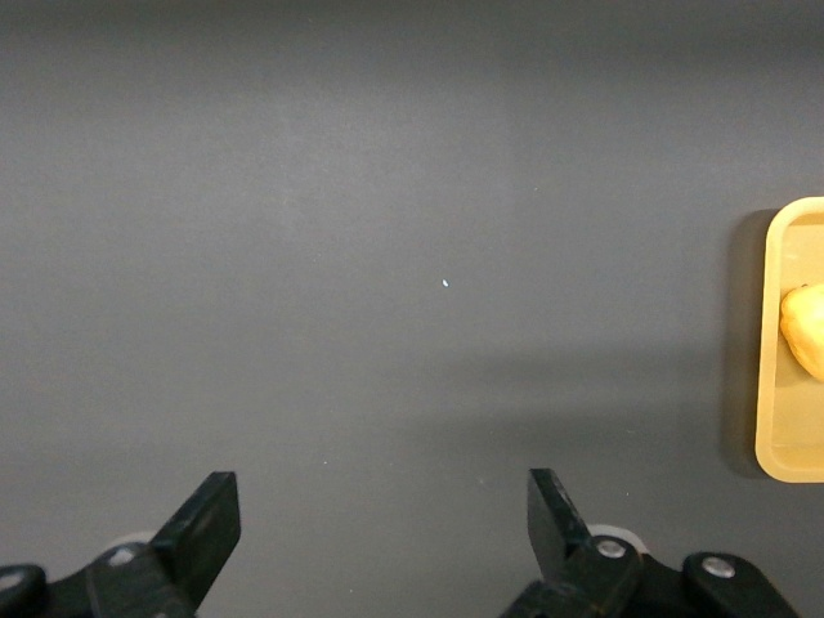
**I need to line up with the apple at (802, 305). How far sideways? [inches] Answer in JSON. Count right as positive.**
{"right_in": 13.6}

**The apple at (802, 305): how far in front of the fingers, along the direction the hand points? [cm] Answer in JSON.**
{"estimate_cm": 27.1}

